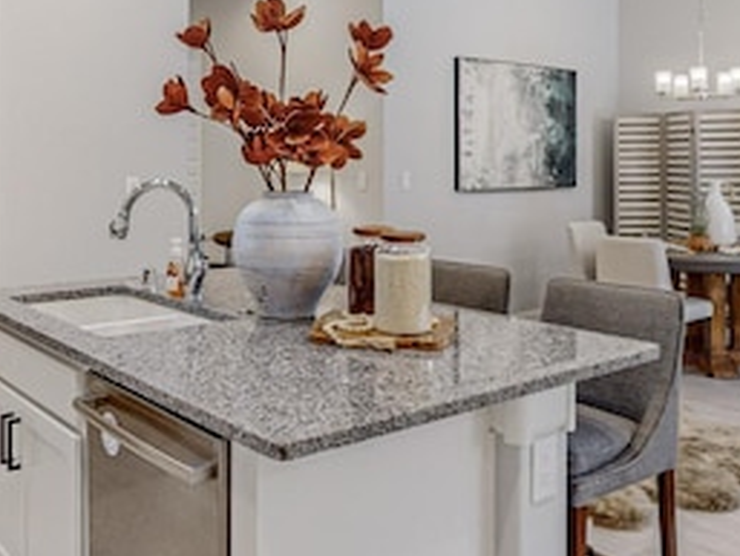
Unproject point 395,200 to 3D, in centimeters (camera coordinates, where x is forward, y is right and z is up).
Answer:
(571, 14, 55)

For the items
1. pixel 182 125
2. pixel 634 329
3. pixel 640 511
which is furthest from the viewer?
pixel 182 125

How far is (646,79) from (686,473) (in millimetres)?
4427

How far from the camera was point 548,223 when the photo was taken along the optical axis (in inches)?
276

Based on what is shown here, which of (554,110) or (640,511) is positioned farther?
(554,110)

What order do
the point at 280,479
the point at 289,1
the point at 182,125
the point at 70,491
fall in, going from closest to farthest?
the point at 280,479 → the point at 70,491 → the point at 182,125 → the point at 289,1

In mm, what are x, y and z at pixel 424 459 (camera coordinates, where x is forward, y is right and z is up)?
(1625, 81, -323)

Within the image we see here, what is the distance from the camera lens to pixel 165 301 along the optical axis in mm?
2325

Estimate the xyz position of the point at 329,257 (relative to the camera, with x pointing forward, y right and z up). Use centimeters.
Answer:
(206, -11, 6)

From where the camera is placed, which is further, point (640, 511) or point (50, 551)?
point (640, 511)

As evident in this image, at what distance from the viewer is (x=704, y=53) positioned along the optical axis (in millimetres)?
7019

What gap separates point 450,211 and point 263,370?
4.61 meters

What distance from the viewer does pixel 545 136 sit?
6849mm

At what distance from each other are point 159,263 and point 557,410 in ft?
9.78

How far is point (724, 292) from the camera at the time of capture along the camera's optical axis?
18.7 feet

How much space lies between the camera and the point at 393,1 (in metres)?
5.56

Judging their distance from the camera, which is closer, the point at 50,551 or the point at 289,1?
the point at 50,551

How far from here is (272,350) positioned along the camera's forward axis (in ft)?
5.93

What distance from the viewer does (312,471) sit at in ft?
4.65

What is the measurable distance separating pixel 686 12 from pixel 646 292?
5.57 metres

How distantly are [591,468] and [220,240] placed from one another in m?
3.99

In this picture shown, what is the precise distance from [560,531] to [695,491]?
6.23 feet

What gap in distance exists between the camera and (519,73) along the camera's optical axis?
658cm
